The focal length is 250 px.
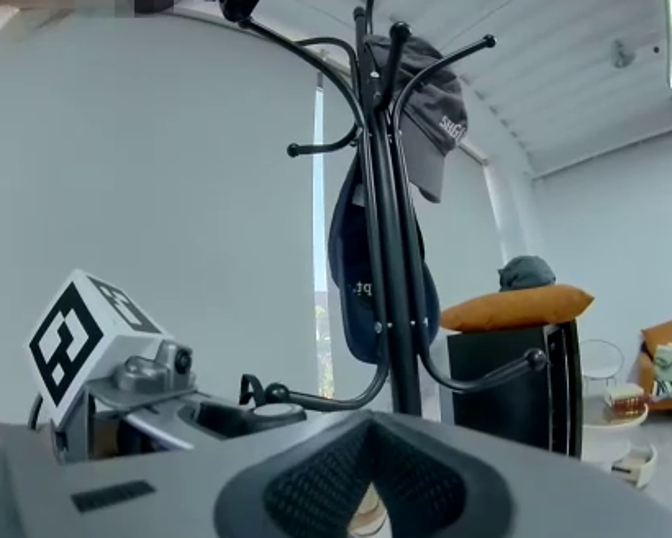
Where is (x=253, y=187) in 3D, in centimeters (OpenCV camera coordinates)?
(-29.5, -28.6, 86.7)

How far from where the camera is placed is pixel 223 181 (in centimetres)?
81.7

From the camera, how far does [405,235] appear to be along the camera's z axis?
0.848 ft

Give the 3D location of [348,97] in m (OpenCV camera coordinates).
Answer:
(0.009, -0.229, 0.302)

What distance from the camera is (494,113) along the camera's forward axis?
1.808 meters

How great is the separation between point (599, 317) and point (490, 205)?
5.496ft

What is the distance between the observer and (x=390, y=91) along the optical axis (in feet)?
0.784

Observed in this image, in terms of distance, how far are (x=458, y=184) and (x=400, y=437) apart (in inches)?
76.04

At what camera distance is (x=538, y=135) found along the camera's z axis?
6.275 feet

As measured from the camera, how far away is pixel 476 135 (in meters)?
1.819

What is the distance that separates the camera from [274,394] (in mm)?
176

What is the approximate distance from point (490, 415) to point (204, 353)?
0.923 meters

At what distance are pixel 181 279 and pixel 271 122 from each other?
70.1cm

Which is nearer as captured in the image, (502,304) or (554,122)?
(502,304)

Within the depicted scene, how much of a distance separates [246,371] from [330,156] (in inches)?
35.82

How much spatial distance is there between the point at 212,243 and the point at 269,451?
79.2 centimetres

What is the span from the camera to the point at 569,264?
1970 millimetres

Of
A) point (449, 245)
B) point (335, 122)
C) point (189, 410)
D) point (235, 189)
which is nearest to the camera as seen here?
point (189, 410)

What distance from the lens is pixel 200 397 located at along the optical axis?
0.165 metres

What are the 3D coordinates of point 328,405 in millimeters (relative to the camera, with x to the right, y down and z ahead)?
(-9, 115, 193)

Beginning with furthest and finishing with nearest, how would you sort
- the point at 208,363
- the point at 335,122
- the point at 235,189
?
the point at 335,122
the point at 235,189
the point at 208,363

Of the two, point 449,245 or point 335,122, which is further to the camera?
point 449,245

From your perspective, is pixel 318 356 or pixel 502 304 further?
pixel 318 356
